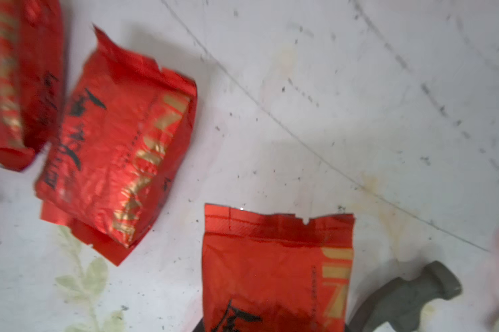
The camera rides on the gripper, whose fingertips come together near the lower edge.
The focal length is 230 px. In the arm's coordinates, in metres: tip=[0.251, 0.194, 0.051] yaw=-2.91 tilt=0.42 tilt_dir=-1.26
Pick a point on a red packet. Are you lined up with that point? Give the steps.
Red packet: pixel (274, 300)
Going straight down, the gripper lands at: (269, 324)
Error right in the picture ≈ 0.003 m
Error up in the picture ≈ 0.024 m
Picture right, in the arm's axes = (cos(yaw), sin(yaw)) = (cos(-2.91), sin(-2.91)) = (-0.973, -0.230)
Picture up, in the arm's axes = (-sin(yaw), cos(yaw)) = (0.230, -0.973)
Move = error right × picture right + error up × picture up = 0.003 × (-0.973, -0.230) + 0.024 × (0.230, -0.973) = (0.003, -0.024) m
Goal = tip + move = (0.251, 0.194) + (0.003, -0.024) = (0.254, 0.170) m
Length of the move = √(0.003² + (-0.024)²) = 0.024 m
Lined up (within 0.02 m)? 0.024 ≥ 0.02, so no
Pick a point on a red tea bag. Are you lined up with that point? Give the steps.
Red tea bag: pixel (120, 146)
Going straight down, the gripper lands at: (269, 324)
Error right in the picture ≈ -0.068 m
Error up in the picture ≈ 0.070 m
Picture right, in the arm's axes = (cos(yaw), sin(yaw)) = (cos(-2.91), sin(-2.91)) = (-0.973, -0.230)
Picture up, in the arm's axes = (-sin(yaw), cos(yaw)) = (0.230, -0.973)
Move = error right × picture right + error up × picture up = -0.068 × (-0.973, -0.230) + 0.070 × (0.230, -0.973) = (0.082, -0.052) m
Goal = tip + move = (0.251, 0.194) + (0.082, -0.052) = (0.333, 0.142) m
Length of the move = √(0.082² + (-0.052)²) = 0.097 m
Lined up (within 0.02 m)? 0.097 ≥ 0.02, so no
